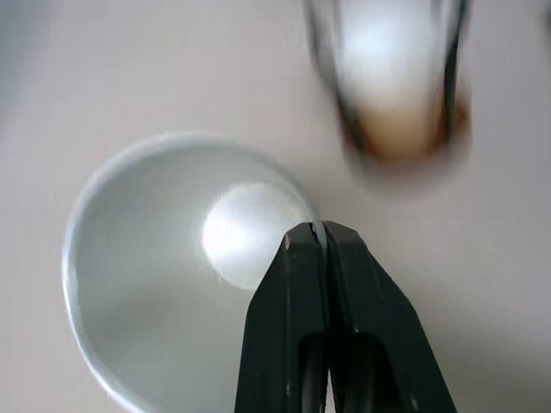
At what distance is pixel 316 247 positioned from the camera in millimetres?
76

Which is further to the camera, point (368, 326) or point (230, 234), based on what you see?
point (230, 234)

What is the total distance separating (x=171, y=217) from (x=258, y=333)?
0.274ft

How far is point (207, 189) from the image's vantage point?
135 mm

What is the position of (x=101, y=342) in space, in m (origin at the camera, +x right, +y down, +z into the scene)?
(-0.050, 0.039, 0.101)

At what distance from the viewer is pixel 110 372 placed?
97 mm

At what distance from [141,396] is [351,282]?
0.07 metres

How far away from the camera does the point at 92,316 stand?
0.336ft

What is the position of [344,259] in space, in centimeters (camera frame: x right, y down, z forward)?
(1.4, 1.1, 7.2)

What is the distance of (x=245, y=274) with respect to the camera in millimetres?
146

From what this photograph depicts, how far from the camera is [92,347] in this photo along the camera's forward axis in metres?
0.10

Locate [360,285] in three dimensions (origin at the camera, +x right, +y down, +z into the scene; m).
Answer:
(0.016, 0.015, 0.066)

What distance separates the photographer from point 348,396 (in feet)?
0.21

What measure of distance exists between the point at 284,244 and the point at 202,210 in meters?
0.07

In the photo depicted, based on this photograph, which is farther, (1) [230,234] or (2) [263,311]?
(1) [230,234]

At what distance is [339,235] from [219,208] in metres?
0.07

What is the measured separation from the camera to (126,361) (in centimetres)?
10.0

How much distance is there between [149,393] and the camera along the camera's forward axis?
0.316 ft
